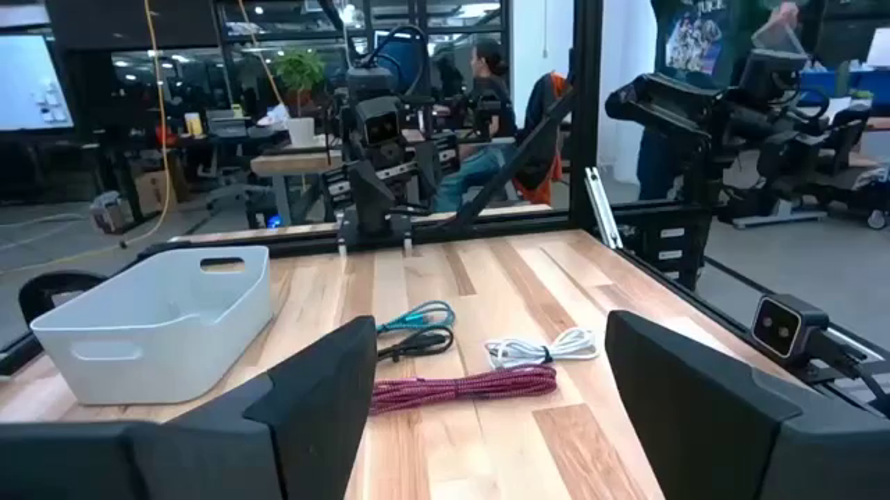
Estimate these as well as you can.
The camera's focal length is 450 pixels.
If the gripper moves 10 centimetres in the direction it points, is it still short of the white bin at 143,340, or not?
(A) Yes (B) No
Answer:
A
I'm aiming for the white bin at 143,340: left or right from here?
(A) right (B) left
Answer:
B
